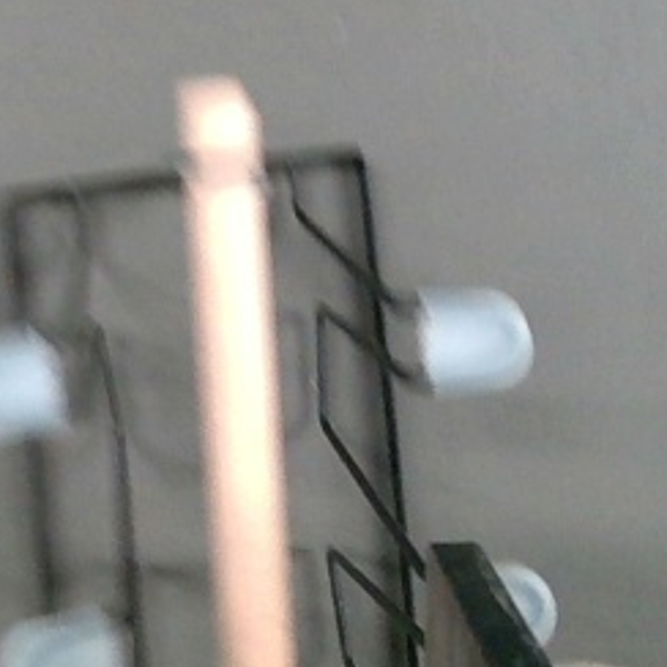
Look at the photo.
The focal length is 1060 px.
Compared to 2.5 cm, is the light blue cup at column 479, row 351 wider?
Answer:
yes
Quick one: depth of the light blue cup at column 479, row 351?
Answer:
The light blue cup at column 479, row 351 sits about 39.7 cm away.
